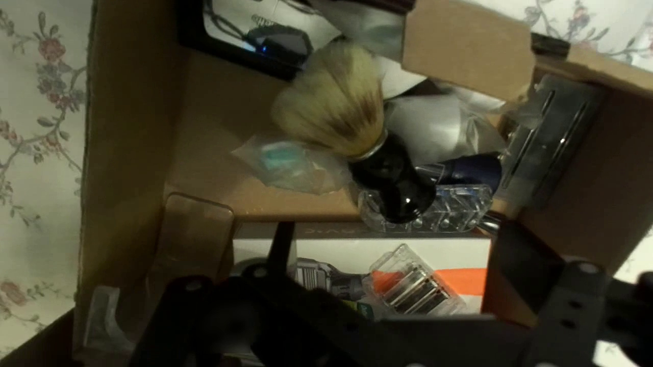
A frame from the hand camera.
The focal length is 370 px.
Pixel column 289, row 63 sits 23.2cm from the camera.
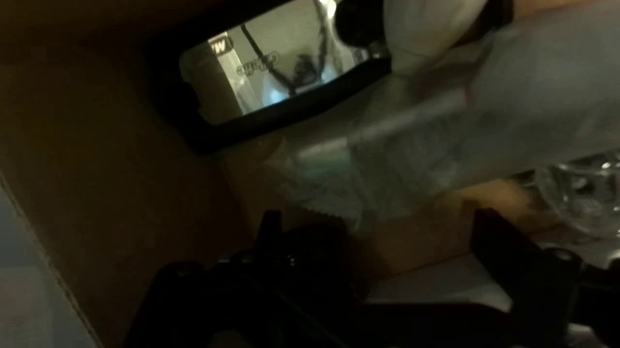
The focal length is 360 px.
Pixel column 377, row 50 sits 14.8cm from the camera.
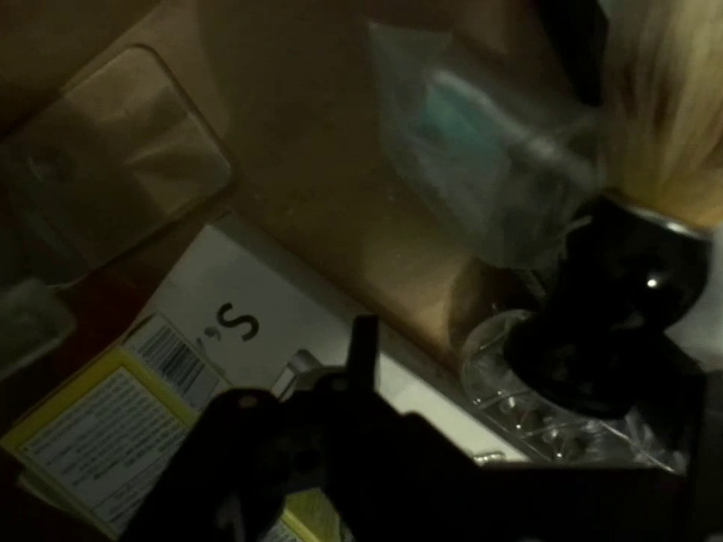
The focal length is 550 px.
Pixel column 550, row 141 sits 14.2cm from the camera.
